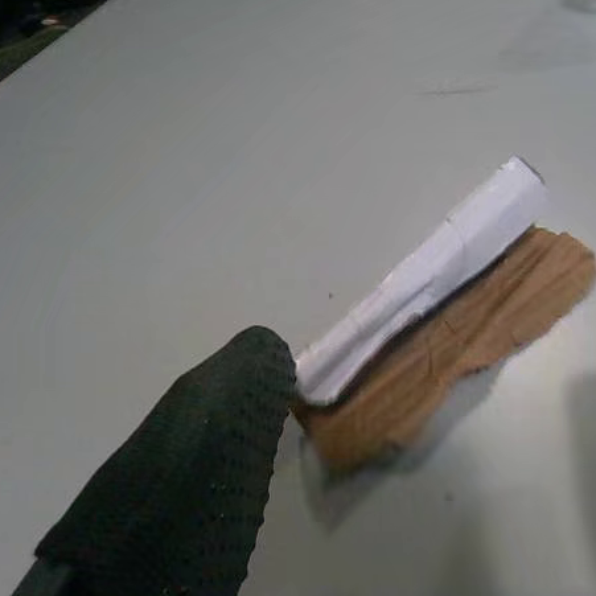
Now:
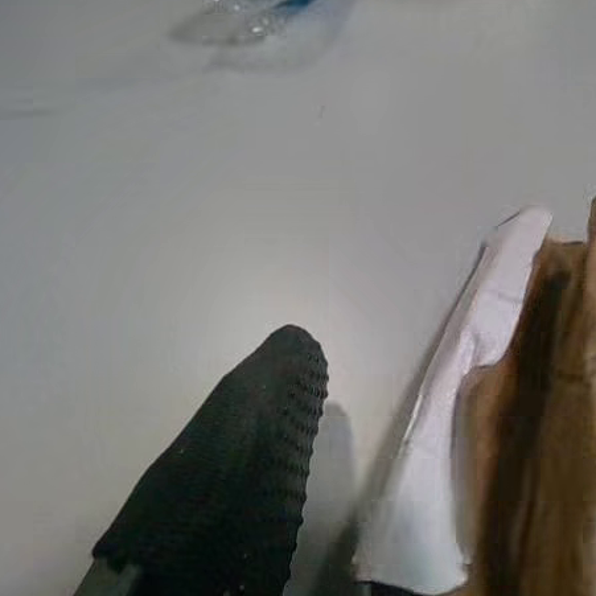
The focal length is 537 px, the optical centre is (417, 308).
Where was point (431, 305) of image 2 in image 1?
out of view
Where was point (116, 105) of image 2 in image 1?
[532, 81]
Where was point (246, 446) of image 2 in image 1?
on the gripper
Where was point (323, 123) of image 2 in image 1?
out of view
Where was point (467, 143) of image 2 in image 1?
out of view
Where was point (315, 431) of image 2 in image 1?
on the gripper
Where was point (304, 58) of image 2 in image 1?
out of view
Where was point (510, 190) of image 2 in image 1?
out of view
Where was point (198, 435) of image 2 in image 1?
on the gripper
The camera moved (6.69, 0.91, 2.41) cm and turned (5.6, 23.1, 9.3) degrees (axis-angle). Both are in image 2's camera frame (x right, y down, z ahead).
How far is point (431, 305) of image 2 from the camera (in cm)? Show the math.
Same point in image 1: out of view, so can't triangulate
Depth by eye: about 13.9 cm
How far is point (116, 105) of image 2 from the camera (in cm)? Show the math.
Same point in image 1: (532, 81)
Lens distortion: small
Without the rotation = (532, 81) rotated by (-5.6, -23.1, -9.3) degrees = (280, 142)
Shift in x = 280 - 116 = 164 px
Pixels from centre = 280 - 417 = -137 px
Depth = (focal length * move right - pixels from centre * move ahead) / shift = (537 * 6.69 - (-137) * 2.41) / 164 = (3592.53 - (-330.17)) / 164 = 3922.7 / 164 = 23.9 cm
